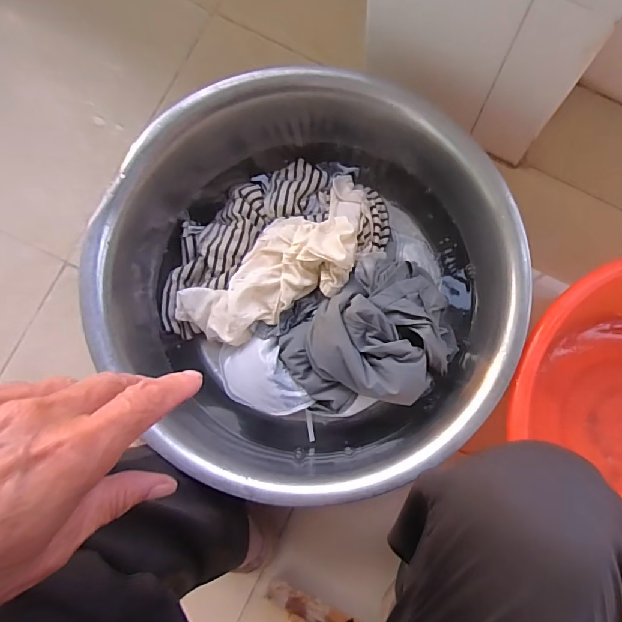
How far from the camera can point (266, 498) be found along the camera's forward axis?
0.537 m

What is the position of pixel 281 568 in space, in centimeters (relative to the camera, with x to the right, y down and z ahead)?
(-4.4, 40.0, 67.9)

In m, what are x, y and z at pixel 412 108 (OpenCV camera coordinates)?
(0.142, -0.275, 0.618)

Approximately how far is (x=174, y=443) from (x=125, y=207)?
0.314 meters

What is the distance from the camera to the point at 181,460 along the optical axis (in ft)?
1.832

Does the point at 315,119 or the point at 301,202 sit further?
the point at 315,119

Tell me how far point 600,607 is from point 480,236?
0.503 meters

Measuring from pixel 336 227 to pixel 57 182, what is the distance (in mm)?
526

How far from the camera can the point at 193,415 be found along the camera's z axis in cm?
64.2

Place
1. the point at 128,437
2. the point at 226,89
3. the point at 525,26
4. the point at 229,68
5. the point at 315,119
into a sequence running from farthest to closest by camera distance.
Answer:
1. the point at 229,68
2. the point at 315,119
3. the point at 226,89
4. the point at 525,26
5. the point at 128,437

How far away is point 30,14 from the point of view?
962 mm

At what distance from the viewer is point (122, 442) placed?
21.3 cm

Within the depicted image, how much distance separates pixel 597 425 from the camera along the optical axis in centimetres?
67.3

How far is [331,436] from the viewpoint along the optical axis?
0.673m

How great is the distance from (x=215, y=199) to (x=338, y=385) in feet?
1.196

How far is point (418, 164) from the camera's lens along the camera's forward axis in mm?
677

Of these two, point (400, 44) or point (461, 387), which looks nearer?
point (461, 387)

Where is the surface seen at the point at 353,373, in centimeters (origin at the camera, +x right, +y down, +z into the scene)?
(5.9, 8.4, 58.4)

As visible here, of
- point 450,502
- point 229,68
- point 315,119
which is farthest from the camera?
point 229,68

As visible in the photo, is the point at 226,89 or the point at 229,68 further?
the point at 229,68

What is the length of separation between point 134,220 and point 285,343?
0.266 metres

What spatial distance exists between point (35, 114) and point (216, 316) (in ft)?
1.691

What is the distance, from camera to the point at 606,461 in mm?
667
